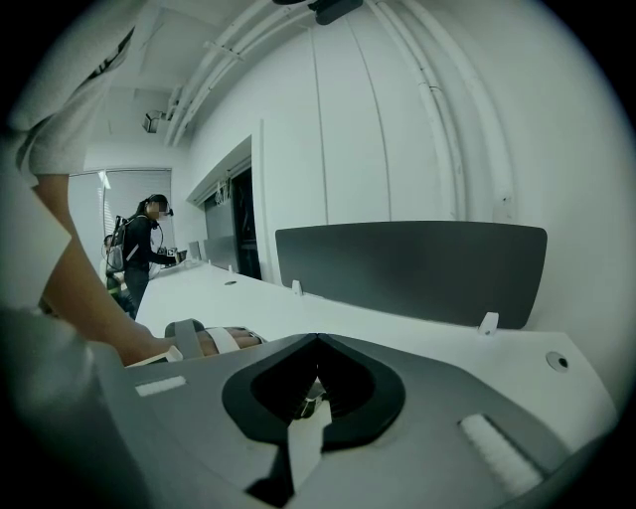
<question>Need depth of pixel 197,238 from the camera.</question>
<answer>roughly 223.4cm</answer>
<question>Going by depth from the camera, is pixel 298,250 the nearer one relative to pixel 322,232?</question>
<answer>nope</answer>
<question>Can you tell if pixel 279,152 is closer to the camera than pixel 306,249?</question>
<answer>nope</answer>
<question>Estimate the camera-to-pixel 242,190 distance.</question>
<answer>roughly 153.1cm</answer>
